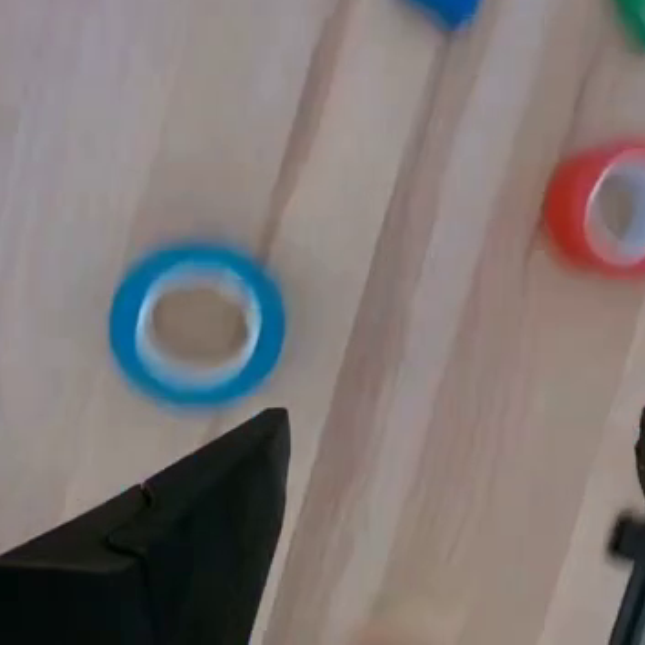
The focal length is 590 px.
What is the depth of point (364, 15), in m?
0.239
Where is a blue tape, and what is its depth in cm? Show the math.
Pixel: (181, 390)
Edges: (110, 326), (284, 326)
Apparent size = 284 − 110 = 174 px
Actual size ≈ 6.0 cm
Depth = focal length × actual size / apparent size = 590 × 6.0 / 174 = 20.3 cm
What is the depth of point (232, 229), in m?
0.235
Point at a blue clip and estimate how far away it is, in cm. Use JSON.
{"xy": [457, 15], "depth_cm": 24.0}
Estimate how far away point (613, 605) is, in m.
0.306
